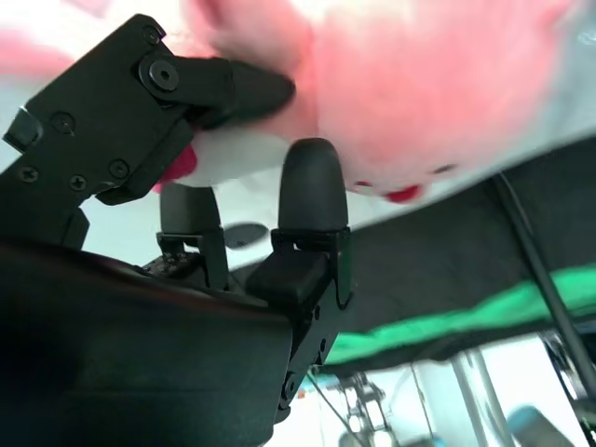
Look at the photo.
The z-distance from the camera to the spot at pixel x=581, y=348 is 42.4 cm.
